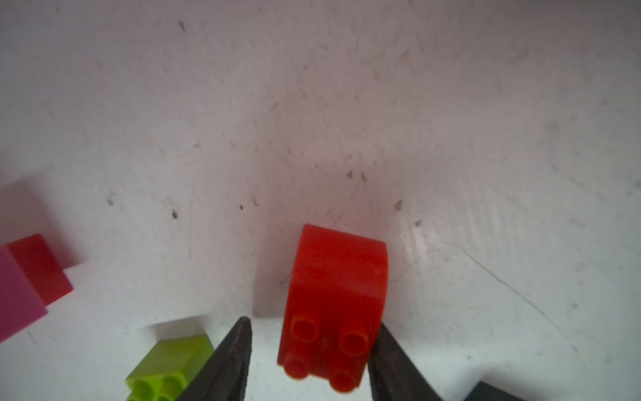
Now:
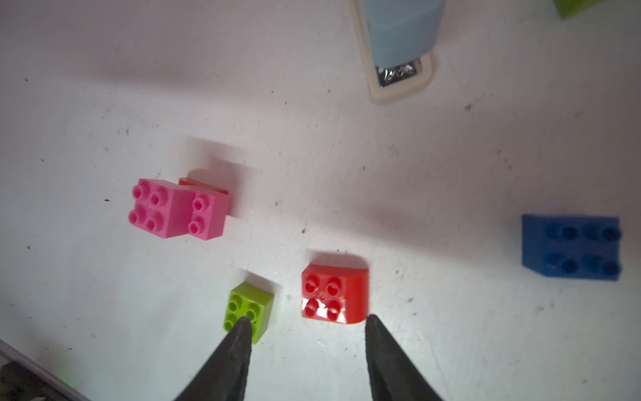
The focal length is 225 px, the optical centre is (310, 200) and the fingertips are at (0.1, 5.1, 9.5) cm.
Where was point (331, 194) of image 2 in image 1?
[169, 123]
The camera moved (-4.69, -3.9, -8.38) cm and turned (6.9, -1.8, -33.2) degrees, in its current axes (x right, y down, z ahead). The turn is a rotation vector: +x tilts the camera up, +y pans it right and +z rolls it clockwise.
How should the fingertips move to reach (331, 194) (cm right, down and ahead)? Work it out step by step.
Same point in image 1: (169, 123)
Lens distortion: small
With the camera's turn undone = (169, 123) rotated by (-6.9, 1.8, 33.2) degrees = (238, 94)
Shift in y = 94 − 194 = -100 px
Pixels from centre = 94 − 200 = -106 px
Depth = (focal length × move down − pixels from centre × move ahead) / shift = (225 × (-3.9) − (-106) × (-8.38)) / (-100) = (-877.5 − 888.28) / (-100) = -1765.78 / (-100) = 17.7 cm
Right of the camera = (x − centre x) × depth / focal length = (331 − 310) × 17.7 / 225 = 1.7 cm
Down from the camera = (y − centre y) × depth / focal length = (194 − 200) × 17.7 / 225 = -0.5 cm
Offset = (right, down, depth) − fingertips = (1.7, -0.5, 17.7) − (0.1, 5.1, 9.5) = (1.6, -5.6, 8.2) cm
Is that point where the fingertips would close? no
